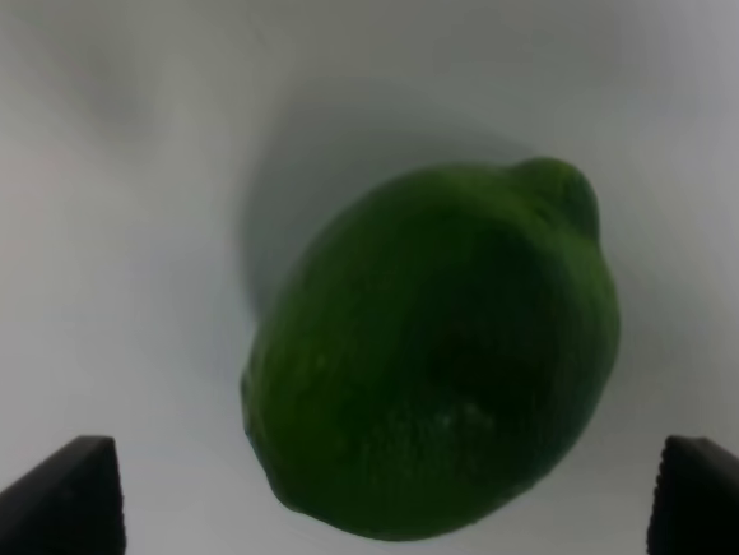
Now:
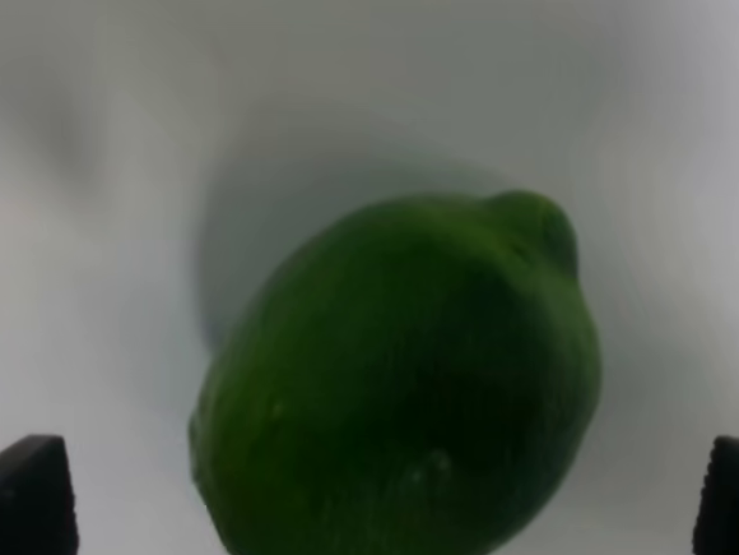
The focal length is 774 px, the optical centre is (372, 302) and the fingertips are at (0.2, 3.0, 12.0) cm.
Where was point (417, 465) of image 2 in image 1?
[447, 410]
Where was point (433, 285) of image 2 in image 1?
[458, 244]
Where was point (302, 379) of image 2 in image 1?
[341, 331]
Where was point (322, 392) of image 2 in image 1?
[359, 343]
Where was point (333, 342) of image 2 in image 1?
[368, 297]
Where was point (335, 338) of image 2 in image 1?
[370, 294]
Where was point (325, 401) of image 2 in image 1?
[361, 351]
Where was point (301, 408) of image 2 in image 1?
[342, 360]
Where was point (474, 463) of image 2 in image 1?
[496, 411]
